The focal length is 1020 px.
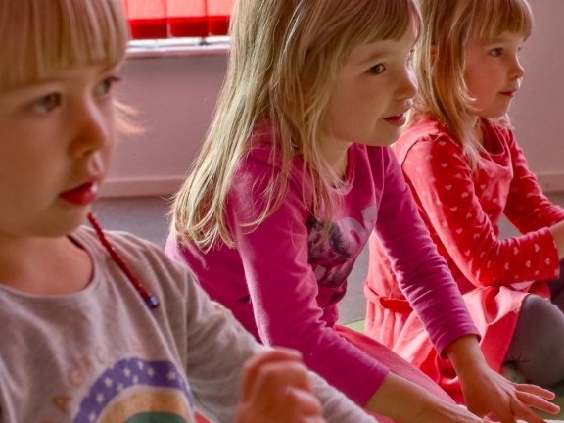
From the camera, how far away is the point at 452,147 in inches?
63.5

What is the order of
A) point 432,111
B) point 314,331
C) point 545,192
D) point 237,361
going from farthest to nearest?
point 545,192 > point 432,111 > point 314,331 > point 237,361

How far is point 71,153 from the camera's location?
66 cm

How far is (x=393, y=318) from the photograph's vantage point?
1705 mm

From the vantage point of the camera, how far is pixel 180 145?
3.87 m

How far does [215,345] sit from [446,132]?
0.88 meters

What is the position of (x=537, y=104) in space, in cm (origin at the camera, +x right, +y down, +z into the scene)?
(90, -38, 356)

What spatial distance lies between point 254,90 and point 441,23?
0.53 meters

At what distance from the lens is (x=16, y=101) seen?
0.64 meters

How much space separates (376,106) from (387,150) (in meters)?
0.19

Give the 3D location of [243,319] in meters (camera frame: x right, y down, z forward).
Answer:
(-0.05, 0.14, 1.29)

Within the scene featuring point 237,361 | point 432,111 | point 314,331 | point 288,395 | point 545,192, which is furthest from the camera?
point 545,192

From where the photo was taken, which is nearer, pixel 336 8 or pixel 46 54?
pixel 46 54

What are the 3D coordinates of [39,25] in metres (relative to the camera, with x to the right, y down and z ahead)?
(-0.15, -0.12, 0.64)

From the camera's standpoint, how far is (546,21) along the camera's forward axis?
351cm

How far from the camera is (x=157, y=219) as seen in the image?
10.9 ft

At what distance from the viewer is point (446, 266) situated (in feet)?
4.57

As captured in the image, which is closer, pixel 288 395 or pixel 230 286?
pixel 288 395

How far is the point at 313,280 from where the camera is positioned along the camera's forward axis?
120cm

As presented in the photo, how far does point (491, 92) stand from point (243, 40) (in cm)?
56

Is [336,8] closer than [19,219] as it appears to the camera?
No

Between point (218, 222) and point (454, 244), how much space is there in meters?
0.53

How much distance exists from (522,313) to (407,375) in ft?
1.21
